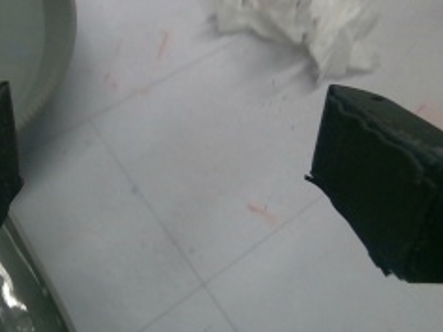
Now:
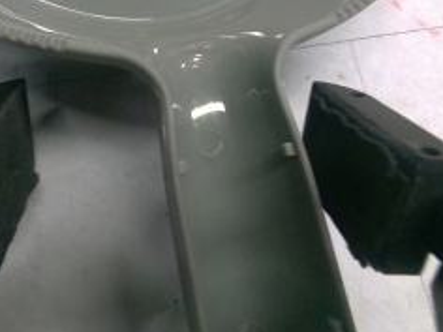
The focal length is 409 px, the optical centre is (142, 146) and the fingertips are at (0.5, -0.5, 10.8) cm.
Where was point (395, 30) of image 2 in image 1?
[117, 101]
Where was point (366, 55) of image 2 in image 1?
[103, 124]
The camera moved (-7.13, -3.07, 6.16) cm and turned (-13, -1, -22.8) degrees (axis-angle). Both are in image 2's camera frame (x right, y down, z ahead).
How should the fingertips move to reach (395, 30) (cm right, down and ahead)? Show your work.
Same point in image 1: (117, 101)
Lens distortion: small
Corrected for the turn = (117, 101) rotated by (13, 1, 22.8) degrees = (162, 0)
Shift in x = 162 - 395 = -233 px
Pixels from centre = 162 - 142 = 20 px
Depth = (focal length * move right - pixels from centre * move ahead) / shift = (409 * (-7.13) - 20 * 6.16) / (-233) = (-2916.17 - 123.2) / (-233) = -3039.37 / (-233) = 13.0 cm
Right of the camera = (x - centre x) * depth / focal length = (395 - 142) * 13.0 / 409 = 8.0 cm
Down from the camera = (y - centre y) * depth / focal length = (30 - 146) * 13.0 / 409 = -3.7 cm
From the fingertips = (right, down, depth) - fingertips = (8.0, -3.7, 13.0) - (0.5, -0.5, 10.8) = (7.5, -3.2, 2.2) cm
Between the fingers? no
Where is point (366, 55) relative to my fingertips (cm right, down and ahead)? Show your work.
Same point in image 1: (103, 124)
Lens distortion: small
Corrected for the turn = (103, 124) rotated by (13, 1, 22.8) degrees = (139, 18)
Shift in x = 139 - 366 = -227 px
Pixels from centre = 139 - 142 = -3 px
Depth = (focal length * move right - pixels from centre * move ahead) / shift = (409 * (-7.13) - (-3) * 6.16) / (-227) = (-2916.17 - (-18.48)) / (-227) = -2897.69 / (-227) = 12.8 cm
Right of the camera = (x - centre x) * depth / focal length = (366 - 142) * 12.8 / 409 = 7.0 cm
Down from the camera = (y - centre y) * depth / focal length = (55 - 146) * 12.8 / 409 = -2.8 cm
From the fingertips = (right, down, depth) - fingertips = (7.0, -2.8, 12.8) - (0.5, -0.5, 10.8) = (6.5, -2.3, 2.0) cm
Between the fingers? no
